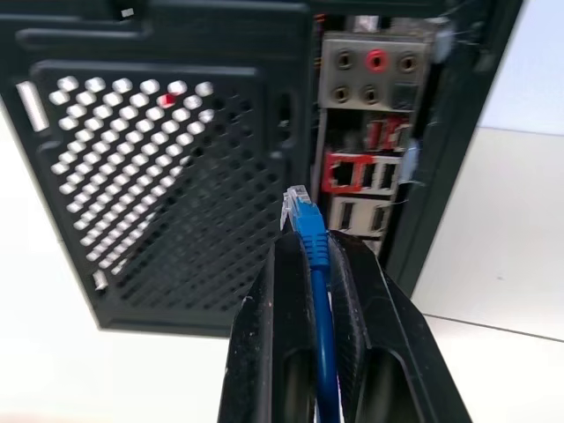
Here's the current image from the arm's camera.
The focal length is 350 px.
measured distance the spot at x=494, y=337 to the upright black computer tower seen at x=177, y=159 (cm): 23.7
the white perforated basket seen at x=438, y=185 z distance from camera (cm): not in view
